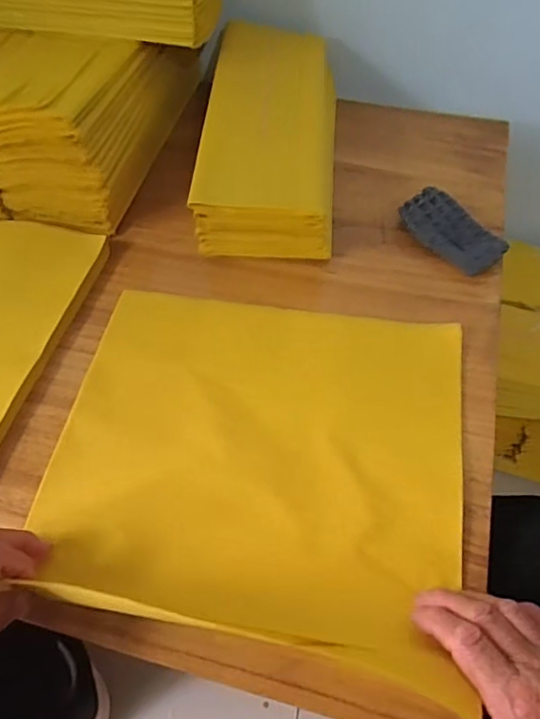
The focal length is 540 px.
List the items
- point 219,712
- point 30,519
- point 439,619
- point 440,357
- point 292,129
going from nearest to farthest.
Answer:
1. point 439,619
2. point 30,519
3. point 440,357
4. point 292,129
5. point 219,712

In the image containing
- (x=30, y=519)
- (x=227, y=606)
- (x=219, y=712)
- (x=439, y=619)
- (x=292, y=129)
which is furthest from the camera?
(x=219, y=712)

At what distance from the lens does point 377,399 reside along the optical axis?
0.45 metres

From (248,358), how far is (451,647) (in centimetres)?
26.4

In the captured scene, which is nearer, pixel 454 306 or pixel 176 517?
pixel 176 517

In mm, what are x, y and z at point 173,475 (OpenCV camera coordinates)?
(-76, 91, 429)

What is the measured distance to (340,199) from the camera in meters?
0.60

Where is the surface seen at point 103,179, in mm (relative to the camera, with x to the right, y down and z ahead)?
(-164, -177, 537)

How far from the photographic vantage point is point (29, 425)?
0.46 meters

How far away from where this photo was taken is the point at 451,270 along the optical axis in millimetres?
536

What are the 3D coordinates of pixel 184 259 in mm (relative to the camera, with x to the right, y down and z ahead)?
(-88, -103, 565)

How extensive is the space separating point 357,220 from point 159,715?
2.219 feet

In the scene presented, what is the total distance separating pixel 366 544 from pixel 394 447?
0.08 m

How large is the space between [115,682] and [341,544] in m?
0.53

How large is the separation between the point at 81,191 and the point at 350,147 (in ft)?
1.03

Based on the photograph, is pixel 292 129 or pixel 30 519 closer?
pixel 30 519

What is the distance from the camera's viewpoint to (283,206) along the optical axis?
496mm

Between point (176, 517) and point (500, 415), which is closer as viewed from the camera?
point (176, 517)

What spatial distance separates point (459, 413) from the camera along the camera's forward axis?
44.3cm

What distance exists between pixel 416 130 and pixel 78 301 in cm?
45.3

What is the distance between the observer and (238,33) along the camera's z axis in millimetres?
643

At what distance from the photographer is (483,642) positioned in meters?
0.31

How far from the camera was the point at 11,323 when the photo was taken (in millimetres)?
502
